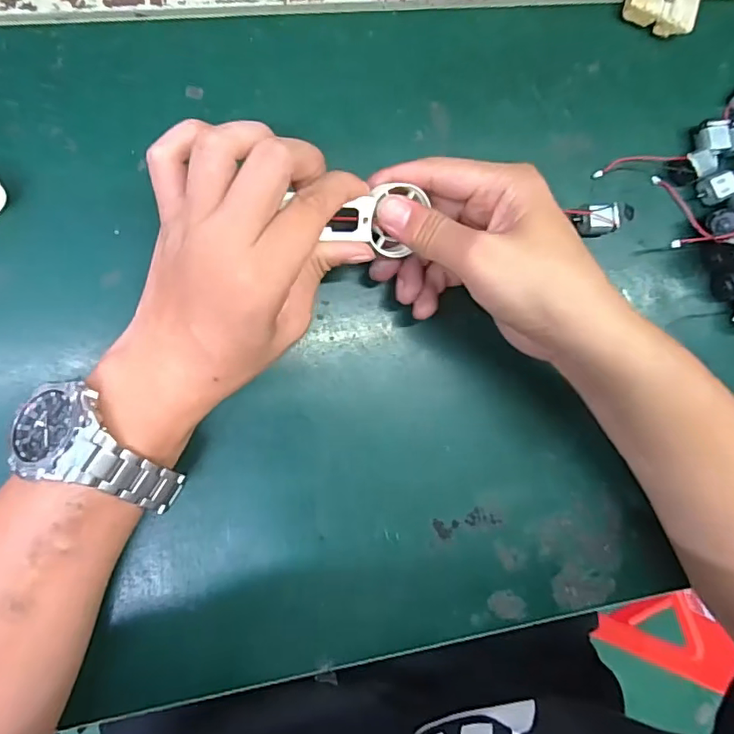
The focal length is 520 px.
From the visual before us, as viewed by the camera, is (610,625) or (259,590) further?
(610,625)

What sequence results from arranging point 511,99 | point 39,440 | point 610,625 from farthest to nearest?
1. point 610,625
2. point 511,99
3. point 39,440

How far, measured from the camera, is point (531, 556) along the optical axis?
340 mm

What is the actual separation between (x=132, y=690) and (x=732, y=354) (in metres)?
0.419

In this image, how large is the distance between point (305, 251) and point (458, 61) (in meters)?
0.206

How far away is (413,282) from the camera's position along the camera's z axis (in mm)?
302

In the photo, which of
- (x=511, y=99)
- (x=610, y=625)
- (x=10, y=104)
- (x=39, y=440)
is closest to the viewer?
(x=39, y=440)

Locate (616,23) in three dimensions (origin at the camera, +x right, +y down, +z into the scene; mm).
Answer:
(176, -243, 363)

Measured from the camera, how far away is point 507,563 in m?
0.336

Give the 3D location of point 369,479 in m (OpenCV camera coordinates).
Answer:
(0.000, 0.066, 0.319)

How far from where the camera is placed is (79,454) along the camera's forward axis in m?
0.231

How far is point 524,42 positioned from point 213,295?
0.285 m

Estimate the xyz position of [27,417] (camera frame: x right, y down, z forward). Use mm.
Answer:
(-161, 24, 239)

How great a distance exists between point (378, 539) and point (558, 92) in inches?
12.50

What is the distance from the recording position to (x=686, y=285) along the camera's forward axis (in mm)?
367

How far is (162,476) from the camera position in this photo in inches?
10.10

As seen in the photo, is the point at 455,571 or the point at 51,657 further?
the point at 455,571

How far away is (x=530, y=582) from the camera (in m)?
0.340

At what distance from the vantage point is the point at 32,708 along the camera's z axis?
0.781 ft

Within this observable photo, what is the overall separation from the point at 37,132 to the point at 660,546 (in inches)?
17.92

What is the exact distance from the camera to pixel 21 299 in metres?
0.282

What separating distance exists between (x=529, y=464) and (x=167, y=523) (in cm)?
22.0
